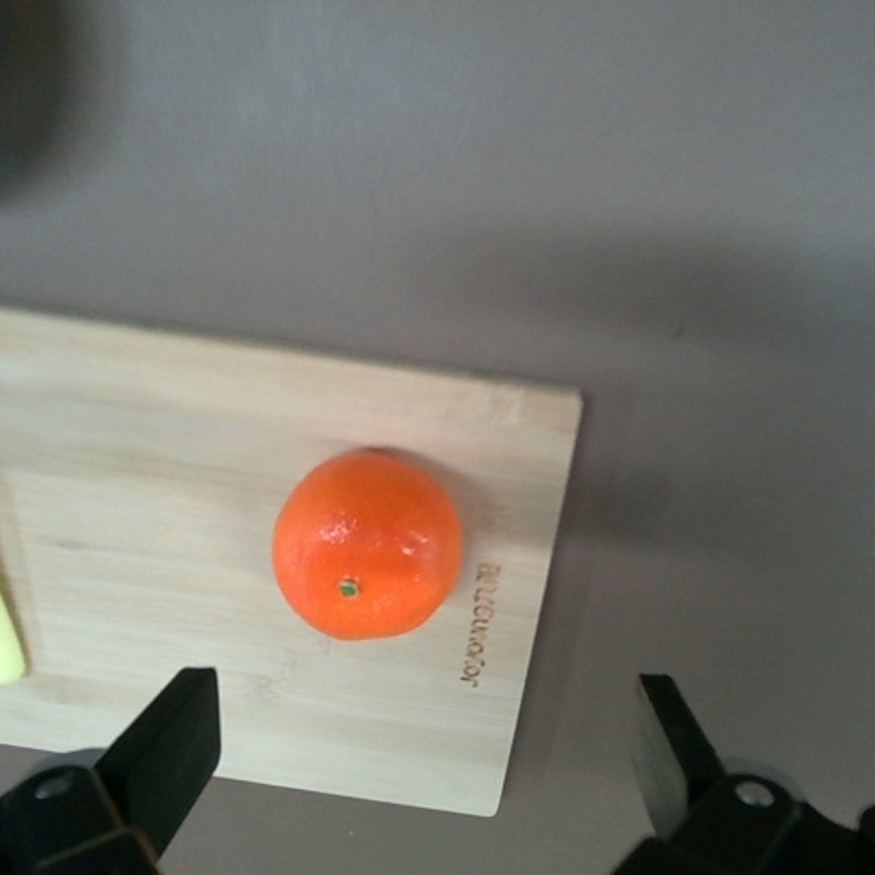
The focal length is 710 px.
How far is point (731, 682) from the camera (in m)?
0.36
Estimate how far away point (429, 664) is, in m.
0.35
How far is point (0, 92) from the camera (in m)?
0.27
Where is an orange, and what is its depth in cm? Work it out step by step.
Position in the image: (367, 536)
Endpoints: (272, 545), (462, 545)
Size in pixels = 462 - 272 = 190 px
Physical size ≈ 7.4 cm
Distance = focal length * physical size / size in pixels = 710 * 7.4 / 190 = 27.7 cm
